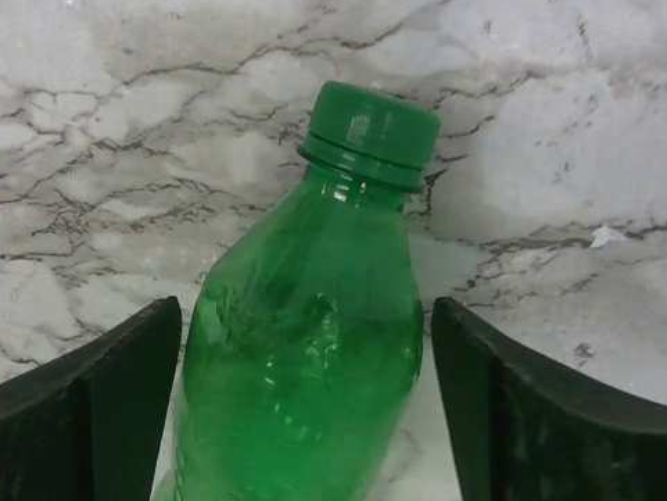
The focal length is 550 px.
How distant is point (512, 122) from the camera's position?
0.15m

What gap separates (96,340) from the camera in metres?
0.11

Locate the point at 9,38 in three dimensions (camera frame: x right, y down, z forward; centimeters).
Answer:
(-10.1, -6.6, 16.5)

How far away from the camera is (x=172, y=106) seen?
0.17m

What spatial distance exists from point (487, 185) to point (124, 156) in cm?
11.4

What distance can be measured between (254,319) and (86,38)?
4.22 inches

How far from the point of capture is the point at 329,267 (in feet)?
0.41

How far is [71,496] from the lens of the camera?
0.09m

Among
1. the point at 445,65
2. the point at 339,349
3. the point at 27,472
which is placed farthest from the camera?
the point at 445,65

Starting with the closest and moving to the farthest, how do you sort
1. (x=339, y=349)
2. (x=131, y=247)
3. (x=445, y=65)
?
(x=339, y=349)
(x=445, y=65)
(x=131, y=247)

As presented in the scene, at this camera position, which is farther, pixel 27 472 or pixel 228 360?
pixel 228 360

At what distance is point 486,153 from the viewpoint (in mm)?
159

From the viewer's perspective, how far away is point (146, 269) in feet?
0.60

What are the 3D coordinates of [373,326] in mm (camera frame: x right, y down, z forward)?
(9, 17, 125)

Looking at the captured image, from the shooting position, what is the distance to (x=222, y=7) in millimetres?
156

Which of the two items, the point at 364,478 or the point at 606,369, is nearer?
the point at 364,478

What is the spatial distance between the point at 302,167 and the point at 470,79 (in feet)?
0.18

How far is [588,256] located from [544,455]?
0.10 meters

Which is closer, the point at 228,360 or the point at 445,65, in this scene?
the point at 228,360

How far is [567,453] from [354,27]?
12.5 centimetres

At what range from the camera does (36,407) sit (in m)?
0.08

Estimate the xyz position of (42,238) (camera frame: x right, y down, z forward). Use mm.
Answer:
(-100, -4, 184)

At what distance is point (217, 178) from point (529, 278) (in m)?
0.10
